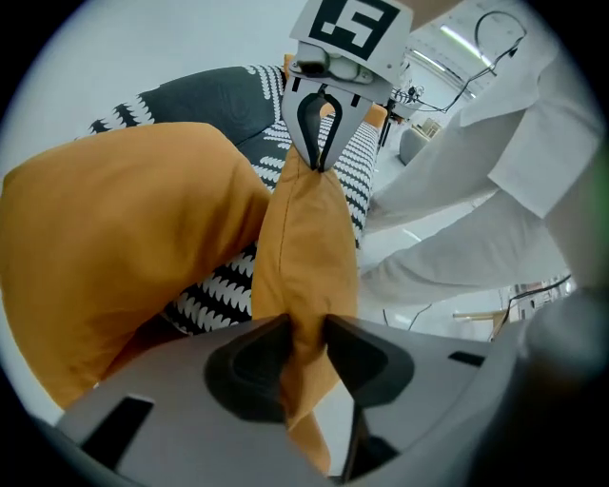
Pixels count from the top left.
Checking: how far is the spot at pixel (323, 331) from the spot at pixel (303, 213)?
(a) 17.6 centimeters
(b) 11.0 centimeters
b
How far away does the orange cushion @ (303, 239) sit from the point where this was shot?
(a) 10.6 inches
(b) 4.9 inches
b
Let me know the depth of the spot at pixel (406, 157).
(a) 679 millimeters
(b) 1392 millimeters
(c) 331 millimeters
b
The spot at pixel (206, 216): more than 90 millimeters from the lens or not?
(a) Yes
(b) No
a
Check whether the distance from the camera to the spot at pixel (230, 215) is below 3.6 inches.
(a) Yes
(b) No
b
